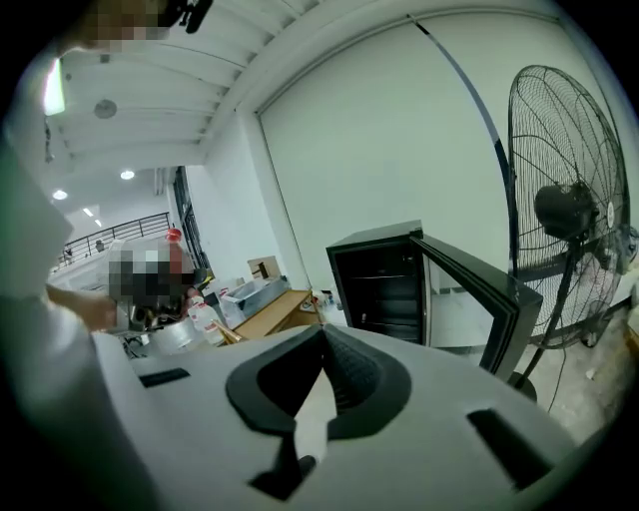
The fridge located at (384, 283) and the spot at (395, 122) are 104.0 centimeters apart.
The distance between the camera and the fridge located at (384, 283) comes out to 79.9 centimeters.
For the spot at (395, 122) versus the spot at (192, 176), the deeper object is the spot at (192, 176).
The 3D distance between the spot at (364, 142) and the spot at (317, 127) comes to 44.1 centimeters.
The camera sees the spot at (425, 283) at a depth of 39.8 centimeters.
Weighing the spot at (330, 221) against the spot at (390, 181) for camera distance, the nearer is the spot at (390, 181).
The z-distance from the camera to the spot at (317, 127) is 102.1 centimeters.
From where the picture was taken, the spot at (364, 142) is about 89.0 centimeters away.
